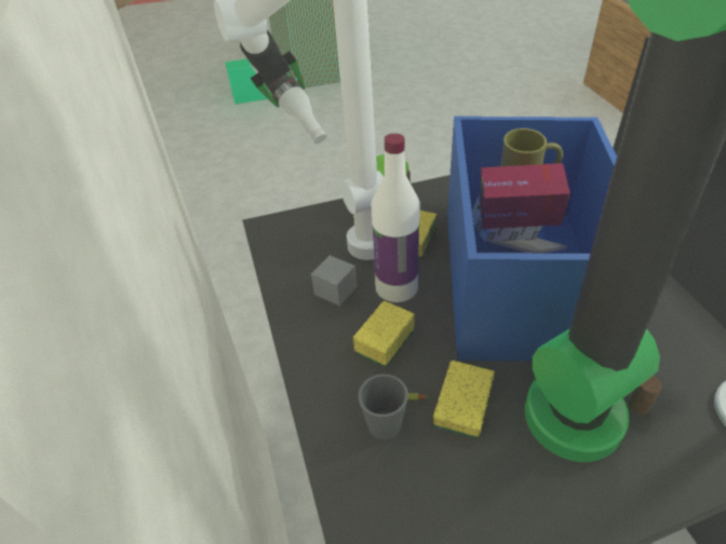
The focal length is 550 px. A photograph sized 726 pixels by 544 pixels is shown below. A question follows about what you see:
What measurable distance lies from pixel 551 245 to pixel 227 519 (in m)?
0.685

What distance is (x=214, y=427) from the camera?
0.719m

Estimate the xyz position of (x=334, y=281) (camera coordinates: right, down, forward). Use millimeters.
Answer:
(-47, 16, 931)

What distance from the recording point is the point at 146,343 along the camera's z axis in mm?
470

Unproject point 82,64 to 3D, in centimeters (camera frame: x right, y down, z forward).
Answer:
(-24.7, -18.5, 51.2)

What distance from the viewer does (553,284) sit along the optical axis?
0.732 m

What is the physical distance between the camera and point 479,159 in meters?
1.026

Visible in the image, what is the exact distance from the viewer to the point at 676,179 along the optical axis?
1.480 feet

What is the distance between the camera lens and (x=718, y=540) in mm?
1312

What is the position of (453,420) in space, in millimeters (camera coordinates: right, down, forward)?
(126, 207, 757)

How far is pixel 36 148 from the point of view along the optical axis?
12.94 inches

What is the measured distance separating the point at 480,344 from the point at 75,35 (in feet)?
2.064

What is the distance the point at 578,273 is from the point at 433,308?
29.1 cm

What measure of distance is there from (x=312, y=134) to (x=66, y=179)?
0.825 m

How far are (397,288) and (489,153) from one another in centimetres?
31.8

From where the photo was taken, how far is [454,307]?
3.064 ft

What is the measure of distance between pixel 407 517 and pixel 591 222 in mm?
593

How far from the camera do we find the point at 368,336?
85.8cm
